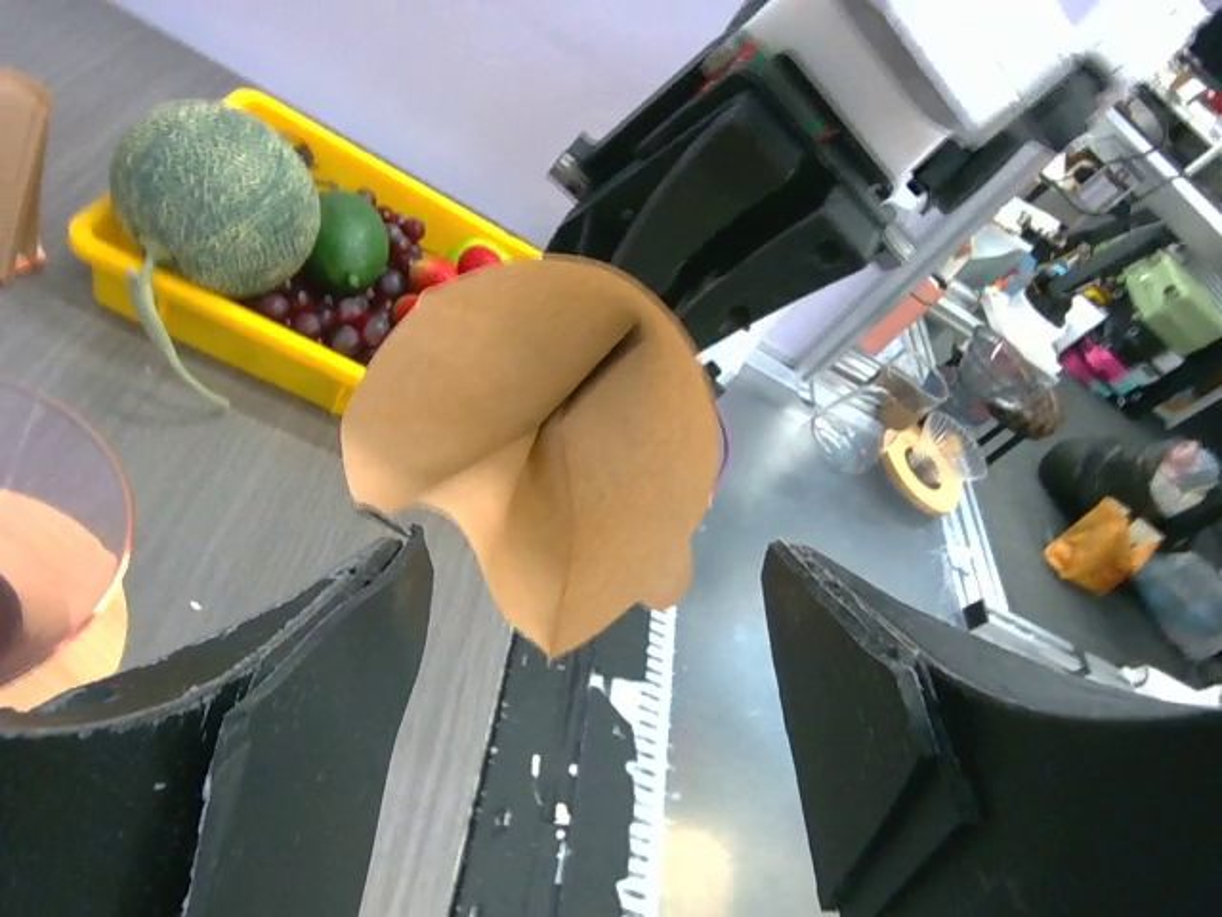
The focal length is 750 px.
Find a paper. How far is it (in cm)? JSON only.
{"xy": [537, 402], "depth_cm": 20.9}
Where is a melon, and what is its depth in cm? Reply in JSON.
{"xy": [214, 191], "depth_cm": 43.3}
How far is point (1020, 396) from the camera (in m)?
0.913
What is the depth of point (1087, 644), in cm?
267.3
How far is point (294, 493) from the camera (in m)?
0.495
